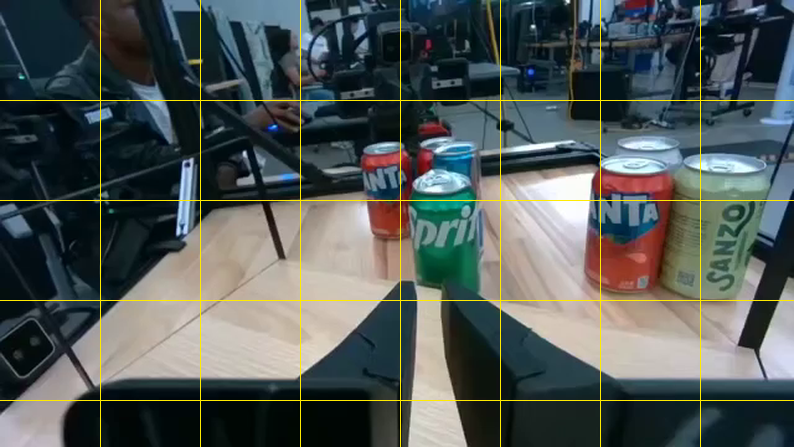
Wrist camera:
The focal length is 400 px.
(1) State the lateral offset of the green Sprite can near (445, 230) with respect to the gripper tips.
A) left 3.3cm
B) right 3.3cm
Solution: B) right 3.3cm
